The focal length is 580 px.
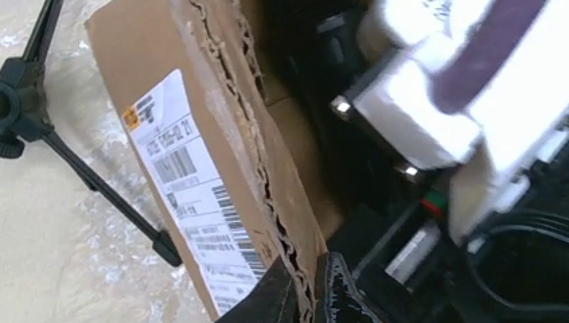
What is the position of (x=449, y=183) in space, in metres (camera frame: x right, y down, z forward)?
(0.045, 0.006, 0.155)

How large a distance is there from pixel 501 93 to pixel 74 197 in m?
0.296

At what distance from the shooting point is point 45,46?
324mm

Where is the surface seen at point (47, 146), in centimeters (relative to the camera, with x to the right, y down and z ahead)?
(-13.4, -0.9, 34.7)

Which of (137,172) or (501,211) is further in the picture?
(137,172)

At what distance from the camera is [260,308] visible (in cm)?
10.0

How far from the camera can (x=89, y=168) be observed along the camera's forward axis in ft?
1.087

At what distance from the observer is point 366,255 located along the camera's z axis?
0.517 ft

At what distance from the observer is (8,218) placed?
1.168ft

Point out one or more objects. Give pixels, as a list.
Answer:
- box wall [223, 78]

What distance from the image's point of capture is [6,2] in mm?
331

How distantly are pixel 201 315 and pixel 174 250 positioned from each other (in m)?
0.049

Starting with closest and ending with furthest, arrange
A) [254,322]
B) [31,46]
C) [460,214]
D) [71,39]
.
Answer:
[254,322] → [460,214] → [31,46] → [71,39]

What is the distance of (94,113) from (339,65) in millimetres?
147

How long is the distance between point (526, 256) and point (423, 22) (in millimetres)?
85

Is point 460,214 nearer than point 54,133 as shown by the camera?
Yes

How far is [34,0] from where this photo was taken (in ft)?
1.085

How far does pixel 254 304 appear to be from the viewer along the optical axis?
0.334 feet
